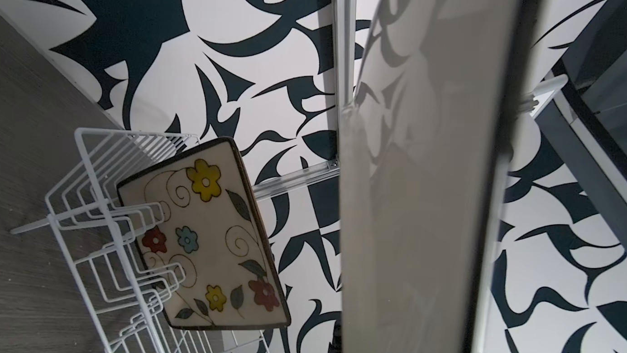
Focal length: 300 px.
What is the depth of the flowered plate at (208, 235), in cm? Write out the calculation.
Actual span ≈ 21.4 cm
Edges: (173, 157), (232, 329)
Span in the image = √((232 - 173)² + (329 - 157)²) = 182 px
Depth = focal length · actual span / span in the image = 300 · 21.4 / 182 = 35.3 cm
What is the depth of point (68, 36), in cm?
41.2
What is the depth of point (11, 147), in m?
0.30
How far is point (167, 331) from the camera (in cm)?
48.4
